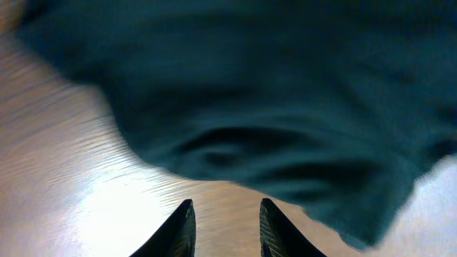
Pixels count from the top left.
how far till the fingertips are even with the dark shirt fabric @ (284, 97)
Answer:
Around 49 millimetres
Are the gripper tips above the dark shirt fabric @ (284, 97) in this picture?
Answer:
No
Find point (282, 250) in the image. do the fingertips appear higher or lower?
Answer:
Higher
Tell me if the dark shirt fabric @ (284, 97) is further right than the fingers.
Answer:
Yes
